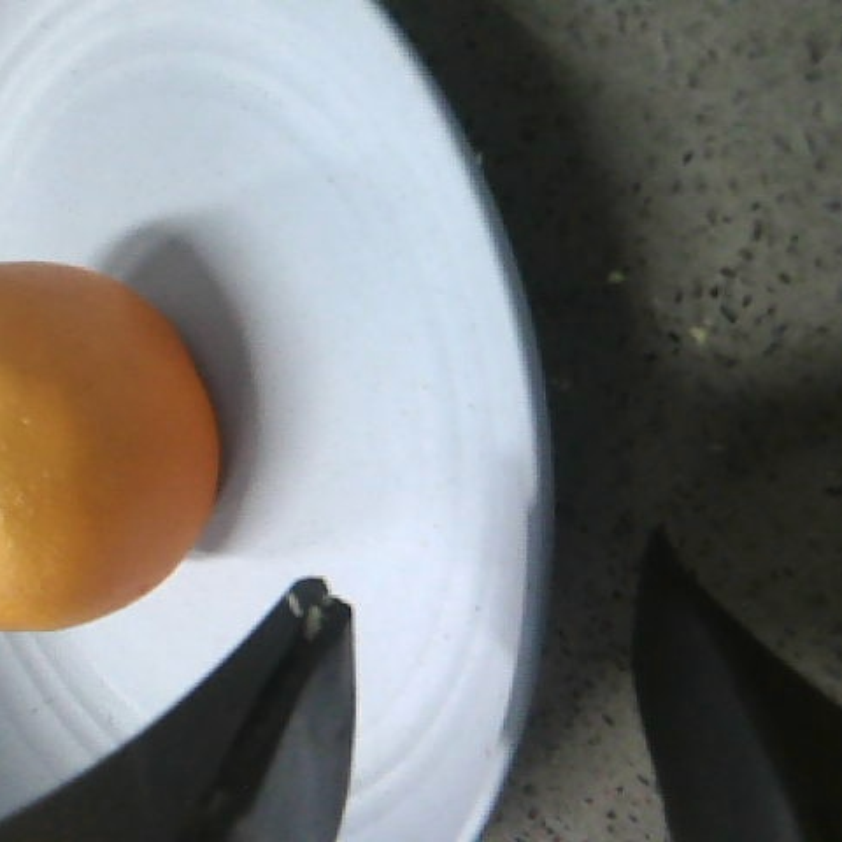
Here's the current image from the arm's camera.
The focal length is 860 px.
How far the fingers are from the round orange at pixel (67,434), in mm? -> Around 87 millimeters, I'd say.
